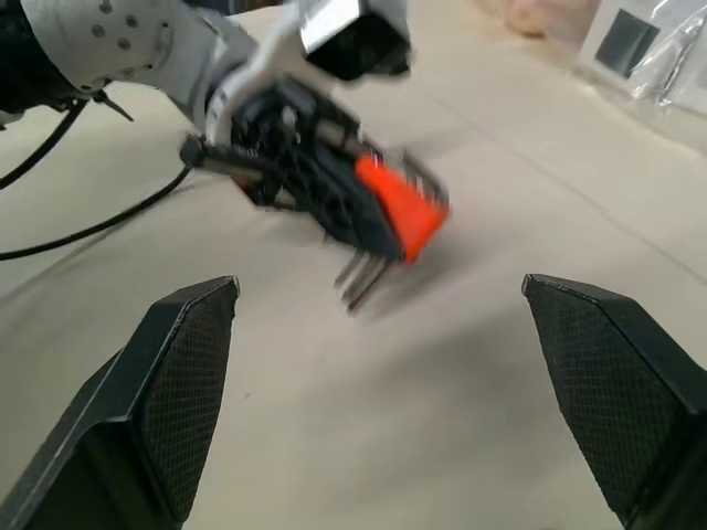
the spot at [183, 297] depth estimate (millimeters)	79
the spot at [355, 210] minus the spot at [199, 464] depth (millimeters)	105
the spot at [343, 351] observed depth (millimeters)	215
